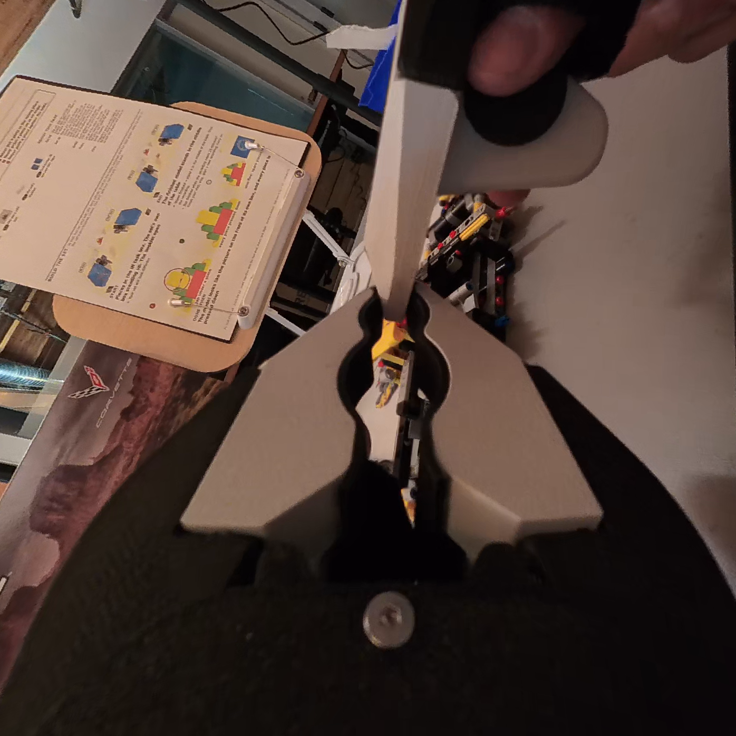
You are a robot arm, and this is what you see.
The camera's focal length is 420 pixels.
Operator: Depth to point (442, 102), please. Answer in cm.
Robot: Seen from the camera, point (442, 102) lies at a depth of 8.7 centimetres.
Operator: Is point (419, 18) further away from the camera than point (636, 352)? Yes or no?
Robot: no
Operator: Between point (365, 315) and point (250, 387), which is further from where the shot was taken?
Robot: Of the two, point (250, 387) and point (365, 315), the farther is point (365, 315).
